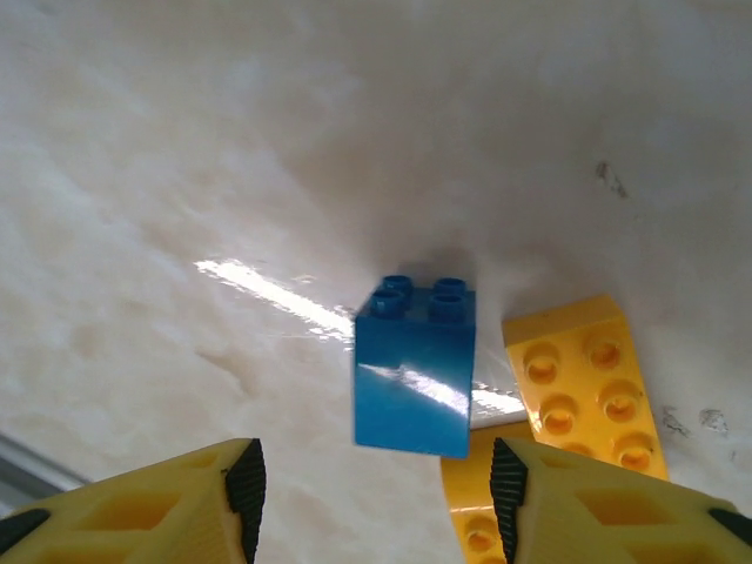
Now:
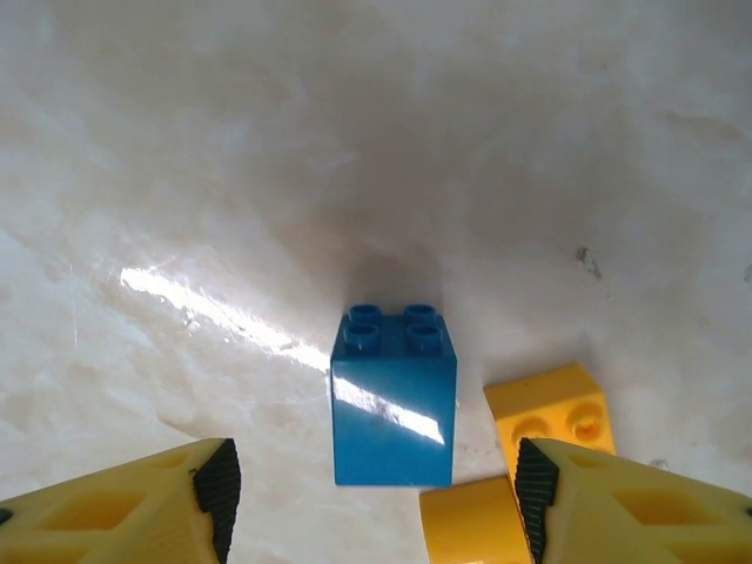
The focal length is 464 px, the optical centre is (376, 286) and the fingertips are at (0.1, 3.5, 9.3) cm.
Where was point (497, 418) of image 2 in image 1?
[509, 346]
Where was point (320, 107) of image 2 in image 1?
[323, 37]
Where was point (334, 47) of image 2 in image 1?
out of view
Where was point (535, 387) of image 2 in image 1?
[555, 318]
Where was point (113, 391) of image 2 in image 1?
[156, 324]
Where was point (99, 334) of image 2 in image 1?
[143, 271]
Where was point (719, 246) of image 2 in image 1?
out of view
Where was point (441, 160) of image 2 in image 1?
[443, 80]
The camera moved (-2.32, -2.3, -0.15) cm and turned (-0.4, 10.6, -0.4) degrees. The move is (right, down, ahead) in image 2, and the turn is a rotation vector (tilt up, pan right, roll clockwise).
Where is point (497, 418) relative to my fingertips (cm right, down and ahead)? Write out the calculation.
Match in image 1: (509, 346)
Lens distortion: small
Corrected for the turn = (509, 346) rotated by (0.4, -10.6, 0.4) degrees = (419, 341)
Parallax in x = 419 − 497 = -78 px
Pixels from centre = 419 − 376 = 43 px
Depth = (focal length × move right − pixels from centre × move ahead) ÷ parallax = (464 × (-2.32) − 43 × (-0.15)) ÷ (-78) = (-1076.48 − (-6.45)) ÷ (-78) = -1070.03 ÷ (-78) = 13.7 cm
Right of the camera = (x − centre x) × depth ÷ focal length = (497 − 376) × 13.7 ÷ 464 = 3.6 cm
Down from the camera = (y − centre y) × depth ÷ focal length = (418 − 286) × 13.7 ÷ 464 = 3.9 cm
Offset = (right, down, depth) − fingertips = (3.6, 3.9, 13.7) − (0.1, 3.5, 9.3) = (3.5, 0.4, 4.4) cm
Is that point where the fingertips would close? no
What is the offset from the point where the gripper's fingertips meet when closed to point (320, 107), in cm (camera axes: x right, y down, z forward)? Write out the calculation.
Match in image 1: (323, 37)
Lens distortion: small
Corrected for the turn = (323, 37) rotated by (0.4, -10.6, 0.4) degrees = (235, 22)
Parallax in x = 235 − 320 = -85 px
Pixels from centre = 235 − 376 = -141 px
Depth = (focal length × move right − pixels from centre × move ahead) ÷ parallax = (464 × (-2.32) − (-141) × (-0.15)) ÷ (-85) = (-1076.48 − 21.15) ÷ (-85) = -1097.63 ÷ (-85) = 12.9 cm
Right of the camera = (x − centre x) × depth ÷ focal length = (320 − 376) × 12.9 ÷ 464 = -1.6 cm
Down from the camera = (y − centre y) × depth ÷ focal length = (107 − 286) × 12.9 ÷ 464 = -5.0 cm
Offset = (right, down, depth) − fingertips = (-1.6, -5.0, 12.9) − (0.1, 3.5, 9.3) = (-1.7, -8.5, 3.6) cm
Is that point where the fingertips would close? no
